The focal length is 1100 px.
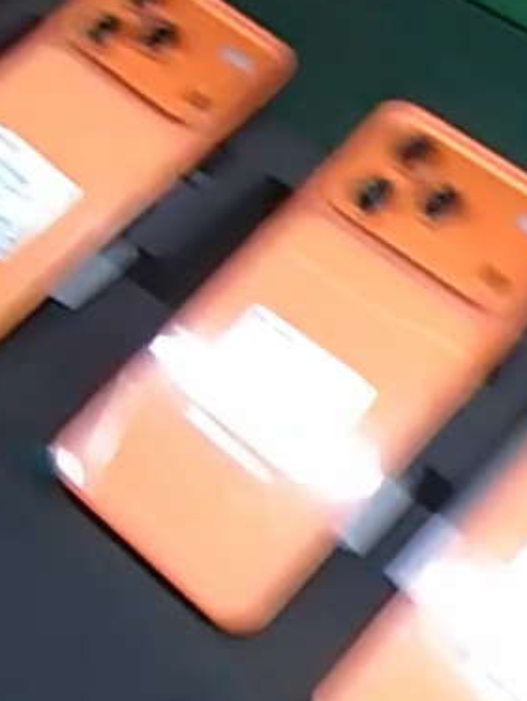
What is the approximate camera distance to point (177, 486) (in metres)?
0.311

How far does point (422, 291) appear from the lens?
32.3cm

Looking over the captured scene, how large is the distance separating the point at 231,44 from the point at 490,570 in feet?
0.638

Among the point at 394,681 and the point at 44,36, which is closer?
the point at 394,681

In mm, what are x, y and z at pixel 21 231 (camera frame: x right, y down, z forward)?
(-77, -38, 352)

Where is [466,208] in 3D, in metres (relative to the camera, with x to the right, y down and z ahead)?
(0.061, -0.043, 0.330)

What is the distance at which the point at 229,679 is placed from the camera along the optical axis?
0.922ft

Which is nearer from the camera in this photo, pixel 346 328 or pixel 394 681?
pixel 394 681

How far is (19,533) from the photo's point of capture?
1.000 feet

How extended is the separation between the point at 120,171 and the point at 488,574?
173 mm

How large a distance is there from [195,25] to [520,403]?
17.3cm

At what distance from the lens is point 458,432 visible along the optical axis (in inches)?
12.32

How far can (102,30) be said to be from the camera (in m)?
0.384

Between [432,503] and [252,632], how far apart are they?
2.51 inches

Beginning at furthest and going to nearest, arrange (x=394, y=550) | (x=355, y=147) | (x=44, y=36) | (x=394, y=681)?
1. (x=44, y=36)
2. (x=355, y=147)
3. (x=394, y=550)
4. (x=394, y=681)

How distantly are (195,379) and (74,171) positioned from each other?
88 millimetres

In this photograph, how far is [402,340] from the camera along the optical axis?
0.319 metres

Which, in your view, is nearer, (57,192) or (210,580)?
(210,580)

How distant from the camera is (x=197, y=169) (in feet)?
1.171

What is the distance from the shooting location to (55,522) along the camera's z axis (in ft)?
1.011

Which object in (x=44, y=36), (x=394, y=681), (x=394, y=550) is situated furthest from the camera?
(x=44, y=36)

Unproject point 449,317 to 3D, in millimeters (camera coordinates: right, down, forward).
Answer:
(54, -10, 319)

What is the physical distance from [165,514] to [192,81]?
14.8cm
